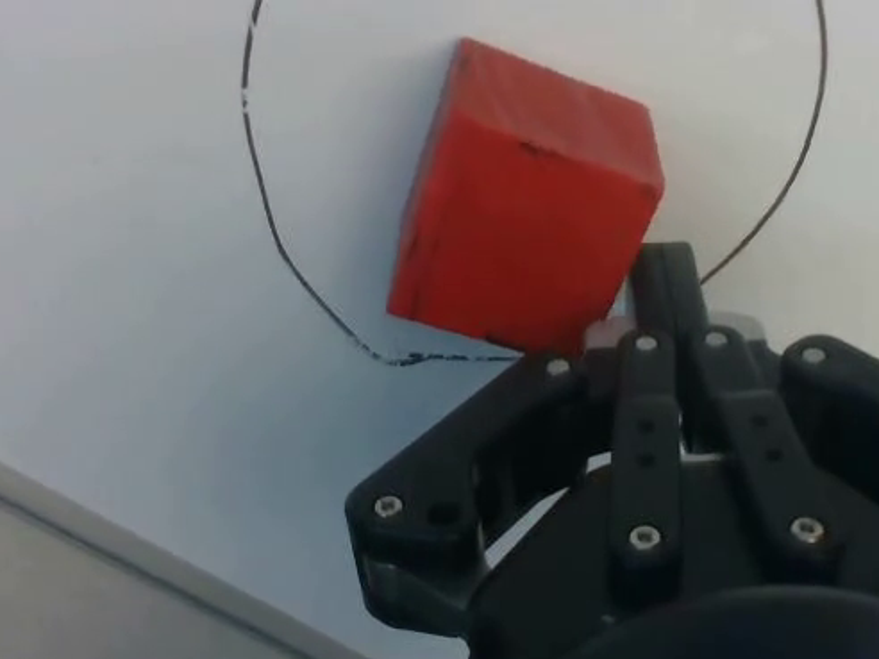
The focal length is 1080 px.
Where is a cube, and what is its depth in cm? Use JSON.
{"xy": [520, 197], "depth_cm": 22.6}
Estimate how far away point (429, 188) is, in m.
0.23
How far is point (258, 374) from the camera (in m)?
0.32
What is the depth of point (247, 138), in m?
0.28
